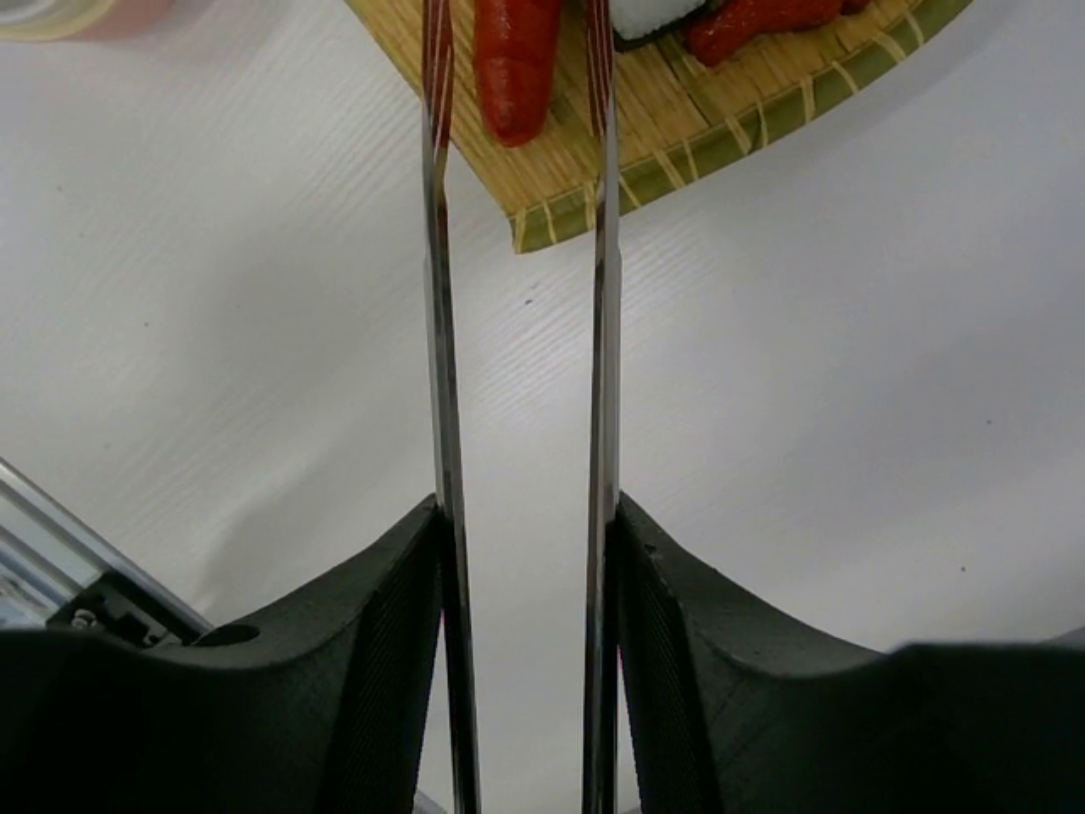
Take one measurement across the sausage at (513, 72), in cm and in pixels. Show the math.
Real size ≈ 2.6 cm
Endpoints: (474, 71), (552, 74)
Size in pixels = √((552 − 474)² + (74 − 71)²) = 78 px
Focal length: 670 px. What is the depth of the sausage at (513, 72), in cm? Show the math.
Distance = focal length × real size ÷ size in pixels = 670 × 2.6 ÷ 78 = 22.3 cm
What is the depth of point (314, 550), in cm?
37.9
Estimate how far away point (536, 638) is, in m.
0.397
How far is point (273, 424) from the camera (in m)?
0.343
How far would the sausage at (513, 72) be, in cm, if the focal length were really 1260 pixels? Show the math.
Distance = focal length × real size ÷ size in pixels = 1260 × 2.6 ÷ 78 = 42.0 cm
